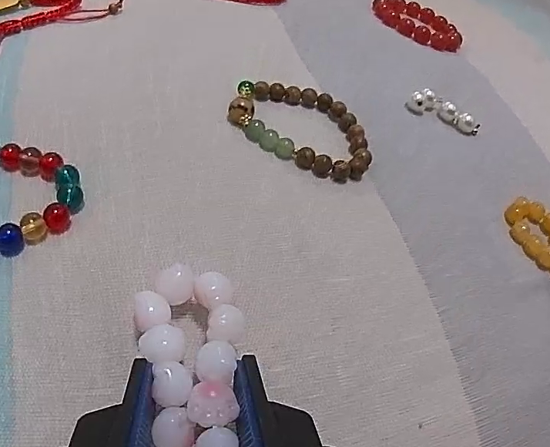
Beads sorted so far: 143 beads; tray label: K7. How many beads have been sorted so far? So far, 143 beads have been sorted.
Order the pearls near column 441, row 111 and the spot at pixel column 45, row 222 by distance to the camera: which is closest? the spot at pixel column 45, row 222
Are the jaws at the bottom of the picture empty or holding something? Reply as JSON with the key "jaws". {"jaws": "holding something"}
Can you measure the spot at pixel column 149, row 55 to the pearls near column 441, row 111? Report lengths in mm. about 163mm
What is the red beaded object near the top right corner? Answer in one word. Bracelet
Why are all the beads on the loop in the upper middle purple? They aren't purple; that loop is mostly brown beads with some green ones.
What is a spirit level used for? A spirit level is used to check whether a surface is perfectly horizontal or vertical.
